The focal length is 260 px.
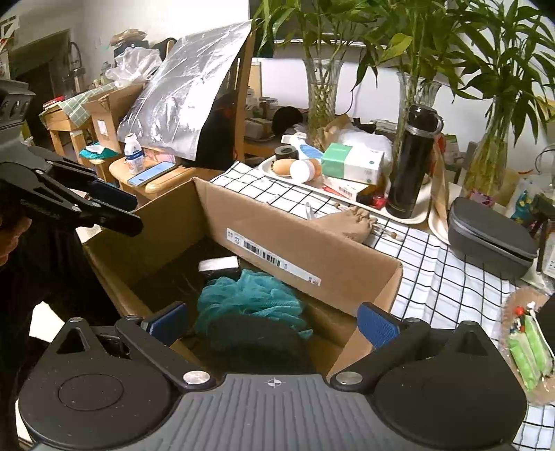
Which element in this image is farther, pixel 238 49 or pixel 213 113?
pixel 213 113

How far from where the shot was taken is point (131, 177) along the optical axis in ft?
2.454

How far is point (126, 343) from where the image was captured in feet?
0.230

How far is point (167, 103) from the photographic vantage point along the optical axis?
768 millimetres

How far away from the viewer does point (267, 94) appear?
1.329 metres

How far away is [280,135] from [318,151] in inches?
18.76

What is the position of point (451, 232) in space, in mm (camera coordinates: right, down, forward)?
(336, -17, 413)

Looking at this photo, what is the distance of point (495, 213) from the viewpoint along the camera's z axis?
1.357 ft

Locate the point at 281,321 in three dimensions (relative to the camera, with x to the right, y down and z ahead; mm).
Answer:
(7, 73, 233)

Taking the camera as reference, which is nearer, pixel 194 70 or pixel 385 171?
pixel 385 171

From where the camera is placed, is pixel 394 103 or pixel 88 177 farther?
pixel 394 103

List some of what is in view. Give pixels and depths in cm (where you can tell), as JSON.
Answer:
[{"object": "black flask", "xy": [413, 160], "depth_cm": 44.0}, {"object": "open cardboard box", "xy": [284, 229], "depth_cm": 25.6}, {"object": "teal mesh bath pouf", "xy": [250, 295]}, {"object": "tan drawstring pouch", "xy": [350, 222], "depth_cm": 47.5}, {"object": "phone", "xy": [151, 173], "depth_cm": 74.5}, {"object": "black sponge block", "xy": [253, 343]}]

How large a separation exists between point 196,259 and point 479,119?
45.83 inches

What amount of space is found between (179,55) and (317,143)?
2.355 ft

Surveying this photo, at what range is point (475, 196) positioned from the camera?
0.497m

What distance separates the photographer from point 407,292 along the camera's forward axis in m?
0.375

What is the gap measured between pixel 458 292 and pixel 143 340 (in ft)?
1.530

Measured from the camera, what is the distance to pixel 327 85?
606 millimetres
